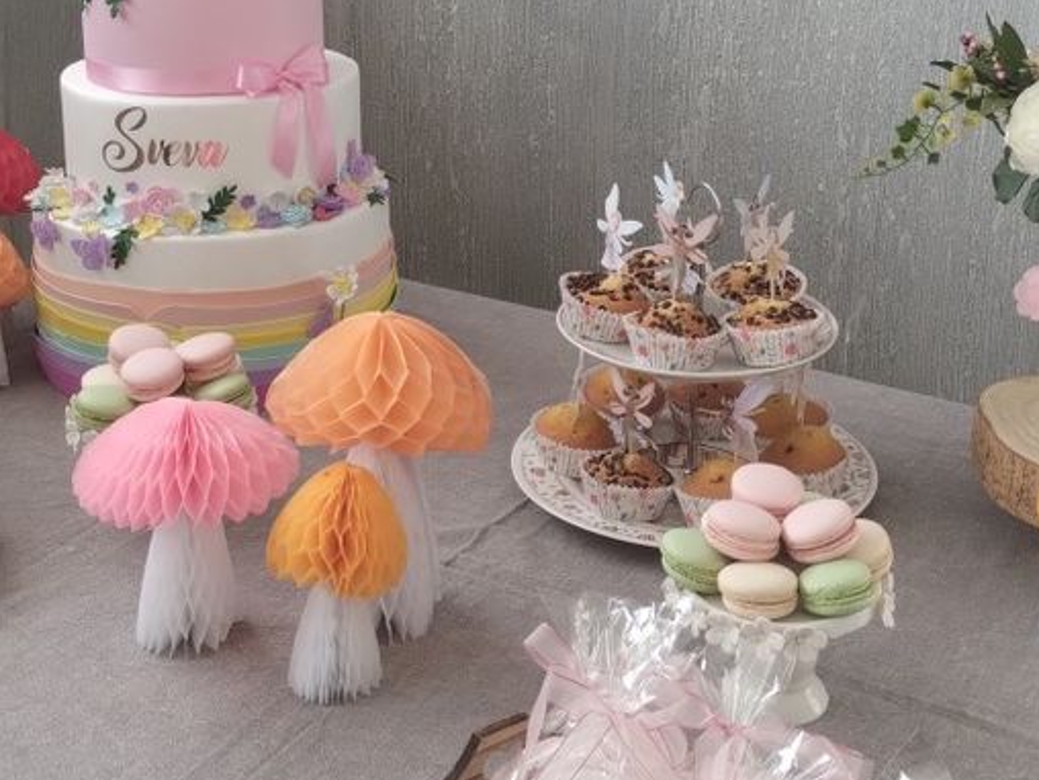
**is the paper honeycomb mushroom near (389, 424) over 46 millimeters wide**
Yep

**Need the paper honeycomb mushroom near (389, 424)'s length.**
It's 19.5 centimeters long.

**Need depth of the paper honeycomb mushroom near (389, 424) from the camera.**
147.4 centimeters or so.

